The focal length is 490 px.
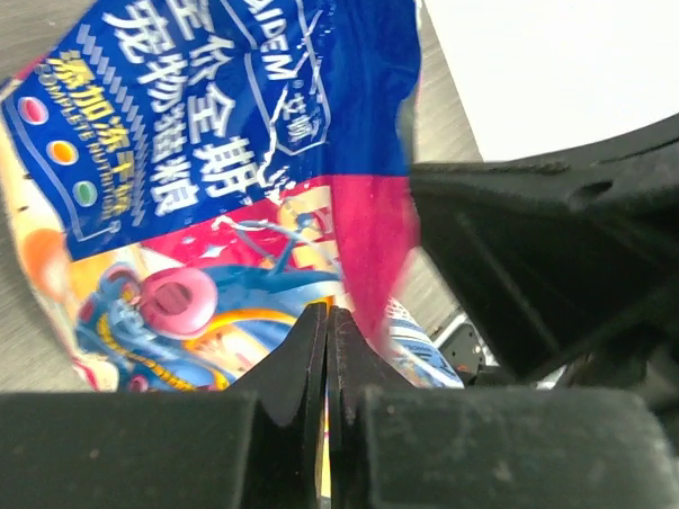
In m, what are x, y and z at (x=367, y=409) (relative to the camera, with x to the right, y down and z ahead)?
(0.002, 0.012, 0.037)

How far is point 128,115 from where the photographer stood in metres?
0.192

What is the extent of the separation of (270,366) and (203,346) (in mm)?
117

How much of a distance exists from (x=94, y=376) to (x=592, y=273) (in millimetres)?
246

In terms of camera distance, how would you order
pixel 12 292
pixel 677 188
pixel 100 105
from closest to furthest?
pixel 677 188
pixel 100 105
pixel 12 292

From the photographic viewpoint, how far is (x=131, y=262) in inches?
8.10

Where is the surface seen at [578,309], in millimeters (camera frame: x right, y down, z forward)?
(60, 14, 123)

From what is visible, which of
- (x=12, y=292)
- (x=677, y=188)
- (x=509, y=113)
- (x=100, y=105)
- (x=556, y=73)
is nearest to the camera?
(x=677, y=188)

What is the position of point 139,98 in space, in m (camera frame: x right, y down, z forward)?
(-0.078, -0.061, 0.188)

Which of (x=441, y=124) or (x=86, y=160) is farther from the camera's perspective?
(x=441, y=124)

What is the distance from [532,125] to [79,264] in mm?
596

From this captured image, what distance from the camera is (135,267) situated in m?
0.204

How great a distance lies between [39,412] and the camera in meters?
0.033

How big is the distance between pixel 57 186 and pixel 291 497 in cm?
20.4

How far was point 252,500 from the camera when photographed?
0.039m

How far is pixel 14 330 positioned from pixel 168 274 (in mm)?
204

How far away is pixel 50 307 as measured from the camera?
0.809 feet

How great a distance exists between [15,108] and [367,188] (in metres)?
0.155

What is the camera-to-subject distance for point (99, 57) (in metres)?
0.183

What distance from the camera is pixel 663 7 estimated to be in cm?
49.5

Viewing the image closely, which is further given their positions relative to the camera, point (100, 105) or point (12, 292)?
point (12, 292)

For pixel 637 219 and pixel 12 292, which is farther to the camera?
pixel 12 292

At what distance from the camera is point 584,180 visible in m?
0.111
